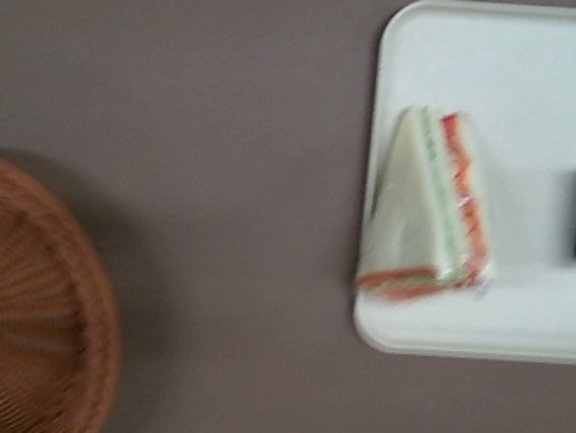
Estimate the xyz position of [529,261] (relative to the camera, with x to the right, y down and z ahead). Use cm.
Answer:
(19.1, 3.6, 51.5)

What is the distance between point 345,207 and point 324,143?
0.173ft

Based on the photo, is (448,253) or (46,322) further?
(46,322)

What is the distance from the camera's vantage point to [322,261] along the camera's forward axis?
51.0 cm

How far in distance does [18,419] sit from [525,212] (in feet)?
1.447

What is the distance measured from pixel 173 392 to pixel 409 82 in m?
0.311

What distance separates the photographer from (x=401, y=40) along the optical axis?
48.7cm

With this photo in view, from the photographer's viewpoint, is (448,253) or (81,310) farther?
(81,310)

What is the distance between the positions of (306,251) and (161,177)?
0.419 ft

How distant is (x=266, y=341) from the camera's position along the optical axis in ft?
1.696

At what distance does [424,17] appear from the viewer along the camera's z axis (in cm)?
48.5

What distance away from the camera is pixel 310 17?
48.4 centimetres

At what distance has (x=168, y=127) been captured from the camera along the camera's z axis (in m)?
0.490

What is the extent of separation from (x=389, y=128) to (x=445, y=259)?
132mm

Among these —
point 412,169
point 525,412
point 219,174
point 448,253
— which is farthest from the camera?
point 525,412

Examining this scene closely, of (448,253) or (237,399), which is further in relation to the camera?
(237,399)

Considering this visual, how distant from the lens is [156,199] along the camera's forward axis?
497 millimetres

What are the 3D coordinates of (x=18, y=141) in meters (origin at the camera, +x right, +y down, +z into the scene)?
(-0.210, -0.058, 0.486)

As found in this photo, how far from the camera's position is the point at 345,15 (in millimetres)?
484

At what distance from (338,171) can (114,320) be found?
0.204 m

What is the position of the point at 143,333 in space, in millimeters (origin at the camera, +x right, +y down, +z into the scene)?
(-118, 96, 511)

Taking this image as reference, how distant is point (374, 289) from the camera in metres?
0.479

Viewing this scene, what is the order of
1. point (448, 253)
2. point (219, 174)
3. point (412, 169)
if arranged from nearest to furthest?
point (448, 253) < point (412, 169) < point (219, 174)
